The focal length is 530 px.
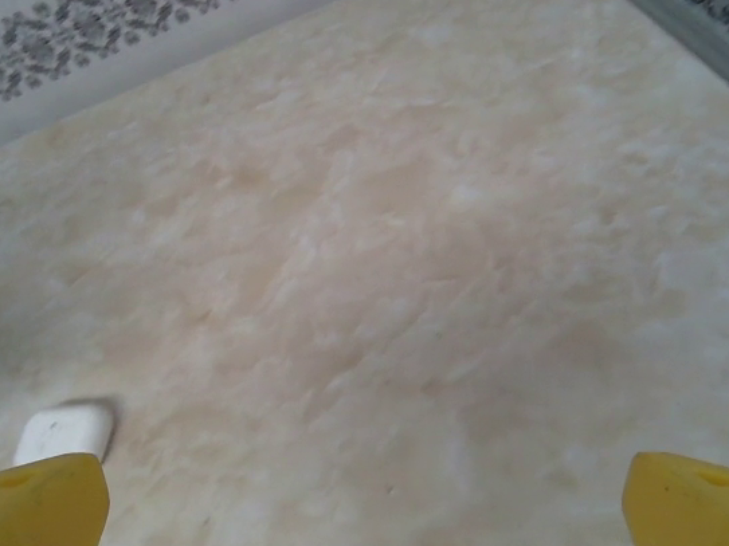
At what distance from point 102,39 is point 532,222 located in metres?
0.487

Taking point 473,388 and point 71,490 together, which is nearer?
point 71,490

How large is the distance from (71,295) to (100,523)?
374mm

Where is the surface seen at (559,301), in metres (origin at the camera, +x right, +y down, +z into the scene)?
(0.109, 0.016, 0.294)

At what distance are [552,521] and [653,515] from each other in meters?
0.170

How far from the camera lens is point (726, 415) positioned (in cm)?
23.9

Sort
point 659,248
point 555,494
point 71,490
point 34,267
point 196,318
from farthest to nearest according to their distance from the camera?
1. point 34,267
2. point 196,318
3. point 659,248
4. point 555,494
5. point 71,490

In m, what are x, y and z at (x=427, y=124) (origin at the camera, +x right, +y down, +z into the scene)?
(0.049, -0.115, 0.409)

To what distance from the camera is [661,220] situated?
12.00 inches

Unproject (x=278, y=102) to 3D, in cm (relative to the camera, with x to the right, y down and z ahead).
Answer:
(-7.8, -15.6, 48.4)

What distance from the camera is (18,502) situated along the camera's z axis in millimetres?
72

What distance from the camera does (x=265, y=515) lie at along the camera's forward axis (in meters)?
0.273

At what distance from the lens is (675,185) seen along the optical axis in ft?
1.032

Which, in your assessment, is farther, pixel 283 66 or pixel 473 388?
pixel 283 66

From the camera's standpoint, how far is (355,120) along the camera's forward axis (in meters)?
0.437

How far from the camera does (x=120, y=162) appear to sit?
50.3cm

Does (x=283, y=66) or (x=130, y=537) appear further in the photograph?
(x=283, y=66)

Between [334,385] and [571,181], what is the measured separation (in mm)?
197

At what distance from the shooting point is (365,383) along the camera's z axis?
30.0 cm

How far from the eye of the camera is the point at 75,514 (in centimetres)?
8.4

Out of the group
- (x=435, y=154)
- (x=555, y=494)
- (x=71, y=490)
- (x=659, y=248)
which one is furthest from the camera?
(x=435, y=154)

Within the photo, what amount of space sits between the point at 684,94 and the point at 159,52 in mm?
503

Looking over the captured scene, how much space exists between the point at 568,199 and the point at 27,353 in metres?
0.402
